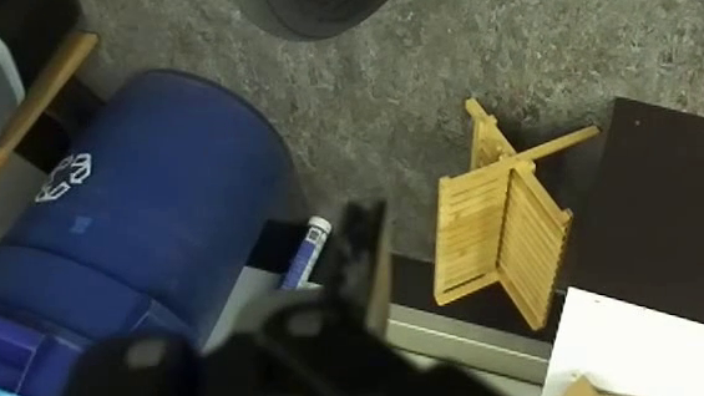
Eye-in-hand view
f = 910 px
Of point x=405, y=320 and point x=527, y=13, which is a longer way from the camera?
Point x=405, y=320

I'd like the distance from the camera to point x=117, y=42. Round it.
About 236 centimeters

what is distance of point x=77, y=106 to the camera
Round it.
About 266 centimeters

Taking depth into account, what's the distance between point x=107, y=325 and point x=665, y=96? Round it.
About 121 centimeters

